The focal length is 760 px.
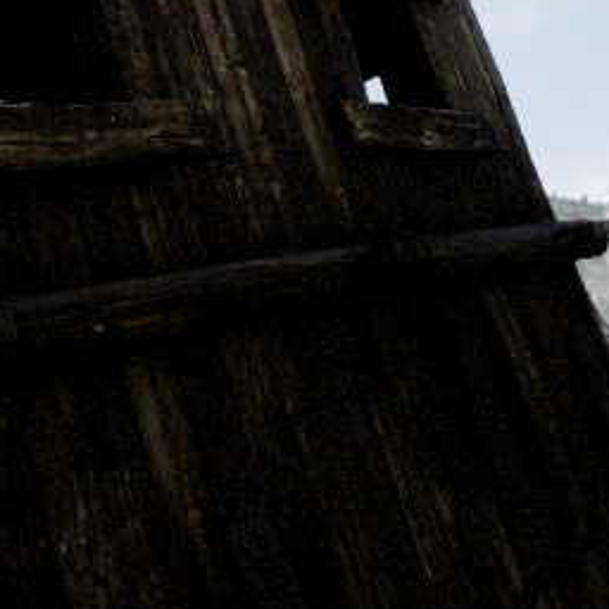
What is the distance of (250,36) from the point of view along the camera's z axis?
4.42 m

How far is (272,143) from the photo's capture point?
14.0 ft

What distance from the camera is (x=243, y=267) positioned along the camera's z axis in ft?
12.5

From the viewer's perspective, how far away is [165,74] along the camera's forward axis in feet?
13.2

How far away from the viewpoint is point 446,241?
4.29 meters

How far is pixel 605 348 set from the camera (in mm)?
5406

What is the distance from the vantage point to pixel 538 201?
18.0 feet
